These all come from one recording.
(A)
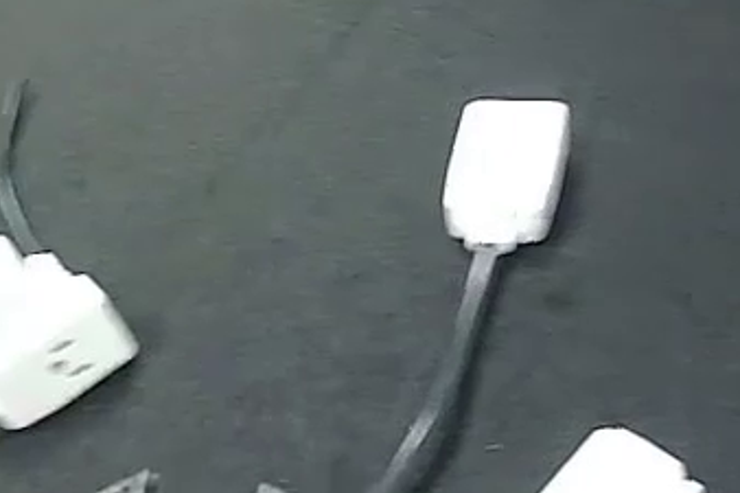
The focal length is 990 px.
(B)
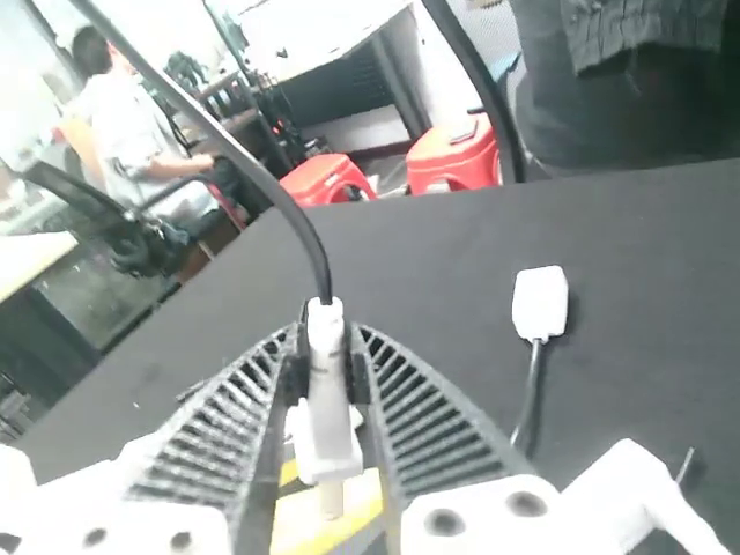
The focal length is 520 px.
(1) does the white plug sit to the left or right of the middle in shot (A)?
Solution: right
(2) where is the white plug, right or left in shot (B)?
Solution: right
